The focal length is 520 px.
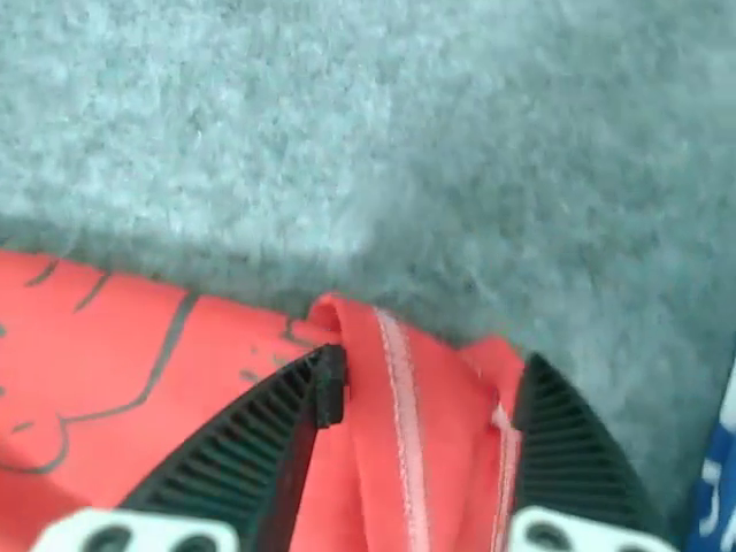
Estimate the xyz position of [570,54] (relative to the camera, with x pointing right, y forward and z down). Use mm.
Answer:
(50, 136, -58)

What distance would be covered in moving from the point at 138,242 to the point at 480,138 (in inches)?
3.91

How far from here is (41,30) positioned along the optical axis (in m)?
0.135

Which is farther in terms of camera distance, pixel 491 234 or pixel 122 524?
pixel 491 234

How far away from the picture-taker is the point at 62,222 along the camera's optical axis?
146mm

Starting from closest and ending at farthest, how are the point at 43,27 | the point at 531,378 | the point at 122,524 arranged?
1. the point at 122,524
2. the point at 531,378
3. the point at 43,27

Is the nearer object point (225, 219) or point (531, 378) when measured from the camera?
point (531, 378)

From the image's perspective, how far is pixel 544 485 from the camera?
0.277 feet

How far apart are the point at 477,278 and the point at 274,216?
6.1 centimetres

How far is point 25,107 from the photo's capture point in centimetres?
13.9

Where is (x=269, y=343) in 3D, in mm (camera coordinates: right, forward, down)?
(-30, 140, 18)

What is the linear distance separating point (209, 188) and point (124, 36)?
0.044 metres

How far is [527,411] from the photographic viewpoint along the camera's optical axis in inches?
4.06

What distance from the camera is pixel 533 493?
8.3cm

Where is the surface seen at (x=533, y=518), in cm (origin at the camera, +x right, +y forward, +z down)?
(2.2, 7.5, 3.5)

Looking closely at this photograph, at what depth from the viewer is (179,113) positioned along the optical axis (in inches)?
5.48

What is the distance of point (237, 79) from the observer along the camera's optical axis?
13.7 centimetres

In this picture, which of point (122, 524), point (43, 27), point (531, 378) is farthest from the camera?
point (43, 27)

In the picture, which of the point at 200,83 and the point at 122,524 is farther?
the point at 200,83

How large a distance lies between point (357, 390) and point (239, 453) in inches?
1.62

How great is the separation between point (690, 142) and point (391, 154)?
0.265ft

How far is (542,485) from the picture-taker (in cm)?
8.4

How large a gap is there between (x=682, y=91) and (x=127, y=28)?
0.481 ft
